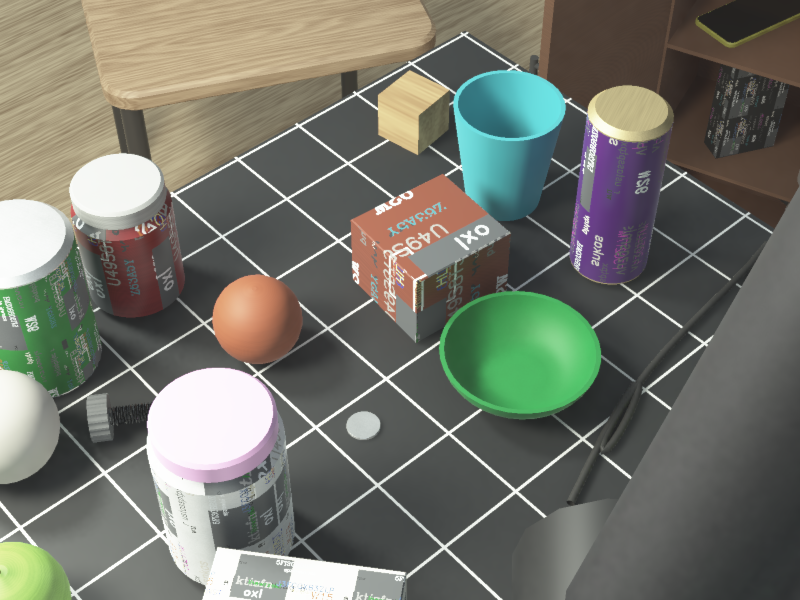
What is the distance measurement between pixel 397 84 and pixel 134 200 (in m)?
0.256

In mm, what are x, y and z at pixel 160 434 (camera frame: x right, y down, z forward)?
(-122, 68, 683)

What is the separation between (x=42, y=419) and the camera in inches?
30.47

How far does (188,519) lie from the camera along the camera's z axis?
703 mm

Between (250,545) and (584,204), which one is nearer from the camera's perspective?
(250,545)

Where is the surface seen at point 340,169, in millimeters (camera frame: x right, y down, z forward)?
(-44, -96, 995)

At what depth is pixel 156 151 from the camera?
2295 mm

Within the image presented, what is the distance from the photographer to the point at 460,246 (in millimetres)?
858

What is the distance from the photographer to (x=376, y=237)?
86.4 cm

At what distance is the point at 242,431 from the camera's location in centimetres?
68.5

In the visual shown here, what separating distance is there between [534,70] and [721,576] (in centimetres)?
127.6

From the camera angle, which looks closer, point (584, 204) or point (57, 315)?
point (57, 315)

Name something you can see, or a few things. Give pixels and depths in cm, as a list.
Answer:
- cup [501, 161]: 90.5 cm
- bowl [519, 354]: 86.6 cm

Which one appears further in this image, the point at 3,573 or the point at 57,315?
the point at 57,315

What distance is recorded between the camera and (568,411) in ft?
2.755

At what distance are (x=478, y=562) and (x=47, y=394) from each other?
26.9cm

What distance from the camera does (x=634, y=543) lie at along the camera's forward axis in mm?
521

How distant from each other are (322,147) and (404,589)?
42.4 centimetres
